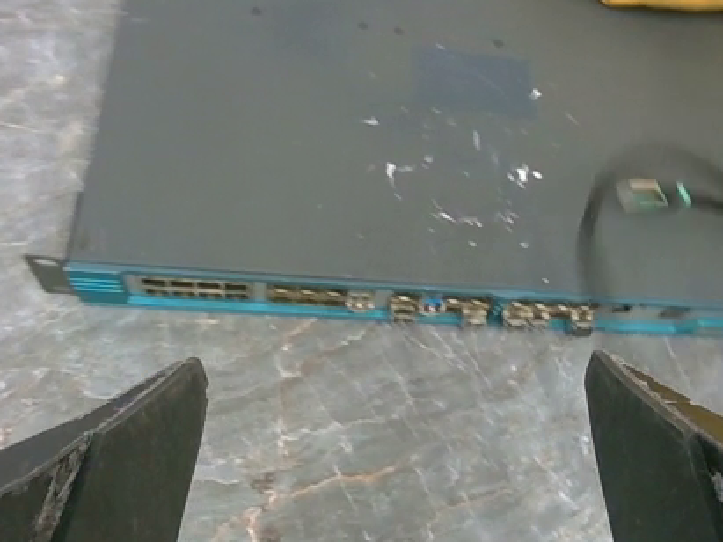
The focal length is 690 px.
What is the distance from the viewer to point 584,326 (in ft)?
1.315

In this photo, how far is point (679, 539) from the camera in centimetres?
9.5

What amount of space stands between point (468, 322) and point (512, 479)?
0.091 meters

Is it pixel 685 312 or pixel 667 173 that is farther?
pixel 667 173

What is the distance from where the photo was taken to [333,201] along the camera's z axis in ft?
1.269

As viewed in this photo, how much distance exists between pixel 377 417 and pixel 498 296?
3.73 inches

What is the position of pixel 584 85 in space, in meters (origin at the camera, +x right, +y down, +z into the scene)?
(0.150, -0.124, 0.456)

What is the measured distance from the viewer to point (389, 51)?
444 millimetres

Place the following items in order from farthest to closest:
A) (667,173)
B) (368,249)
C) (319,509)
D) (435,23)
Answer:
(435,23) > (667,173) > (368,249) > (319,509)

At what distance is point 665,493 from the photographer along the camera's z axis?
10.0 centimetres

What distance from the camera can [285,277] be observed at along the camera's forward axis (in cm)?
36.2

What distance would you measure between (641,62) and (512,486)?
305 millimetres

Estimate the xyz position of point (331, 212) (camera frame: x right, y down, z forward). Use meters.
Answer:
(-0.016, -0.032, 0.384)

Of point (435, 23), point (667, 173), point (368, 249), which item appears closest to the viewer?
point (368, 249)

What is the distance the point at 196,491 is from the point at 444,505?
0.129 m

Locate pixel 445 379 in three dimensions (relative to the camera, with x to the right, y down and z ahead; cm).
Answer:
(4.9, 6.2, 39.4)

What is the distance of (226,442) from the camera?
1.188 feet

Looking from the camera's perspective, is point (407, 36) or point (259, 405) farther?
point (407, 36)

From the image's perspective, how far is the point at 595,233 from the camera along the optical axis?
15.84 inches

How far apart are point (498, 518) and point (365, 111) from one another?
9.70 inches

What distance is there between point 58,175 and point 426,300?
0.231 metres

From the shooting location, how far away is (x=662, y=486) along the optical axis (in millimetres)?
102

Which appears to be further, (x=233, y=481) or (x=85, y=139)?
(x=85, y=139)
